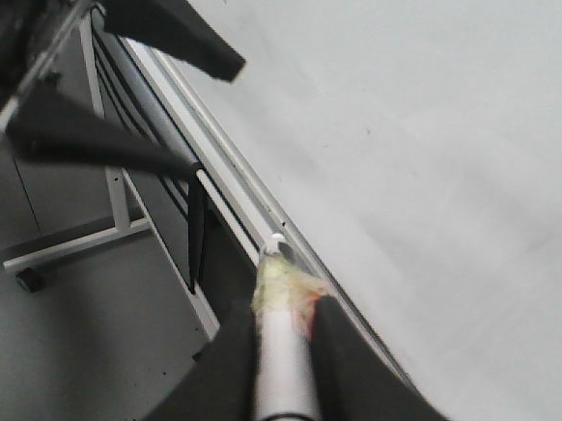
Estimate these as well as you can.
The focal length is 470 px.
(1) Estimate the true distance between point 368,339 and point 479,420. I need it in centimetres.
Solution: approx. 8.9 centimetres
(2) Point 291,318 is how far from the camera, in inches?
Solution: approx. 4.3 inches
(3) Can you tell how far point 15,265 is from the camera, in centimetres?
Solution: approx. 122.6 centimetres
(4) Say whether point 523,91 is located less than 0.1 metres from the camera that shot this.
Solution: no
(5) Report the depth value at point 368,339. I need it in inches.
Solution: approx. 13.1 inches
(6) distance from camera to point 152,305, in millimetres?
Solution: approx. 1271 millimetres
